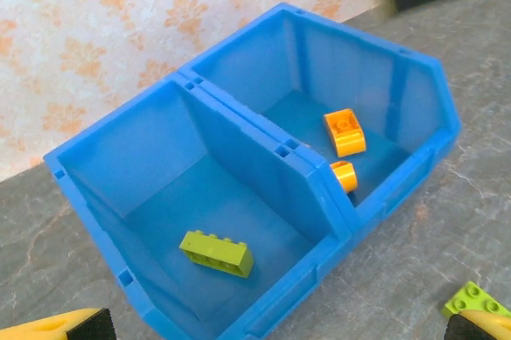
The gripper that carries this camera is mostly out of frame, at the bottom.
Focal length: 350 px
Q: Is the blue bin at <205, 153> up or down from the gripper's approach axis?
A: In the tool frame, the vertical direction toward the blue bin at <205, 153> is down.
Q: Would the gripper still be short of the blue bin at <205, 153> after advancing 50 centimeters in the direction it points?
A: no
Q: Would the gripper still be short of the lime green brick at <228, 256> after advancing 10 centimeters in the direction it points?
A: yes
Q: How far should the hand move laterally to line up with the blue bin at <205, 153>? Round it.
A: Something like 9 centimeters to the left.
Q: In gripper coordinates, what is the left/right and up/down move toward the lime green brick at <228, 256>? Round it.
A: Shift 5 centimeters to the left and 11 centimeters down.
